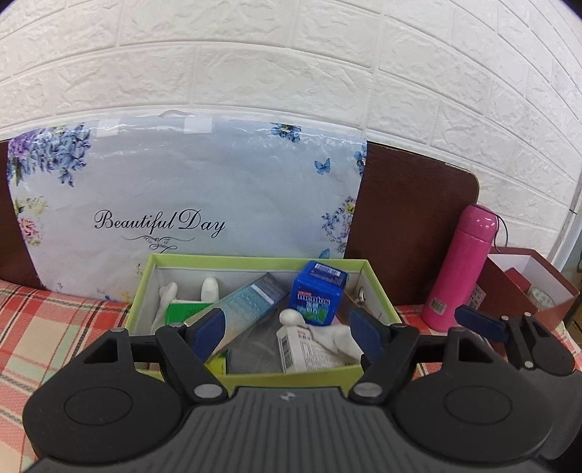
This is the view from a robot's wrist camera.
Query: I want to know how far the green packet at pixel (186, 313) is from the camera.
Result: 0.263 m
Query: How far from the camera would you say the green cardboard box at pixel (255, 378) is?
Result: 0.196 m
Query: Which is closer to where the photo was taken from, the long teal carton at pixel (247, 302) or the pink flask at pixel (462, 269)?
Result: the long teal carton
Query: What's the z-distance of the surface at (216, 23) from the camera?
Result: 0.206 m
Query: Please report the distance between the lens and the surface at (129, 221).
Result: 0.287 m
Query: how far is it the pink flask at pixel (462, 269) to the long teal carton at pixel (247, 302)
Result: 0.299 m
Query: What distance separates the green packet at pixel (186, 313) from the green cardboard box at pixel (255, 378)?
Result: 0.110 m
